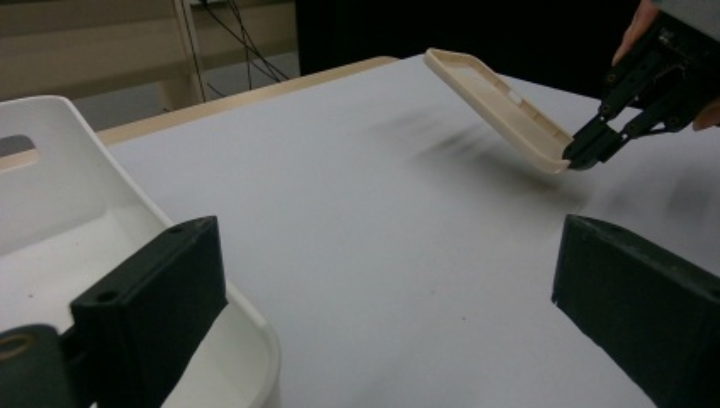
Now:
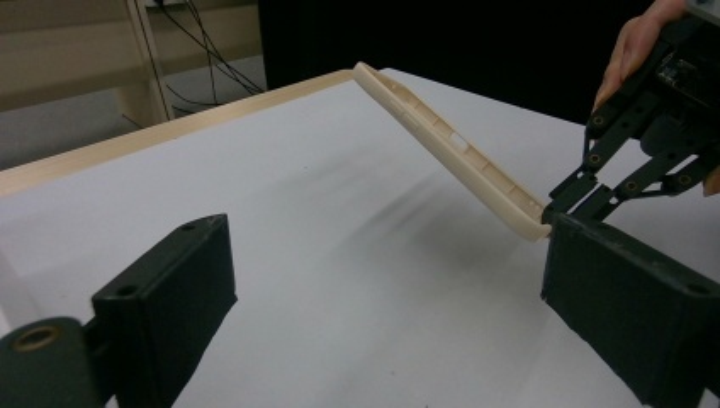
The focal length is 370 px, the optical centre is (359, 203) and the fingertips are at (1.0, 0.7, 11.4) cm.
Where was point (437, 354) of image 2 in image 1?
[474, 279]
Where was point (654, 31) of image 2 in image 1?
out of view
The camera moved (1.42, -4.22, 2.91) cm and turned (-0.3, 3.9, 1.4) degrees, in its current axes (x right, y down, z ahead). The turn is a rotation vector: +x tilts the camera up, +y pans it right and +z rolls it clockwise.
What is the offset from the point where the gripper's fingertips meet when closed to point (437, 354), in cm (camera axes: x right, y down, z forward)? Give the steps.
In image 1: (474, 279)
Lens distortion: small
With the camera's turn undone = (474, 279) rotated by (0.3, -3.9, -1.4) degrees = (449, 273)
Parallax in y = 273 - 354 = -81 px
Pixels from centre = 273 - 203 = 70 px
Depth = (focal length * move down - pixels from centre * move ahead) / parallax = (370 * (-4.22) - 70 * 2.91) / (-81) = (-1561.4 - 203.7) / (-81) = -1765.1 / (-81) = 21.8 cm
Right of the camera = (x - centre x) * depth / focal length = (437 - 359) * 21.8 / 370 = 4.6 cm
Down from the camera = (y - centre y) * depth / focal length = (354 - 203) * 21.8 / 370 = 8.9 cm
Offset = (right, down, depth) - fingertips = (4.6, 8.9, 21.8) - (1.0, 0.7, 11.4) = (3.6, 8.2, 10.4) cm
Would the fingertips close on that exact spot? no
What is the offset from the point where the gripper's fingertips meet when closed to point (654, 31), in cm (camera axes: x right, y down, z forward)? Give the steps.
In image 1: out of view, so can't triangulate
Depth by eye ≈ 19.3 cm
Right of the camera ≈ 15.6 cm
Down from the camera ≈ -9.1 cm
Offset = (right, down, depth) - fingertips = (15.6, -9.1, 19.3) - (1.0, 0.7, 11.4) = (14.6, -9.8, 7.9) cm
Would the fingertips close on that exact spot? no
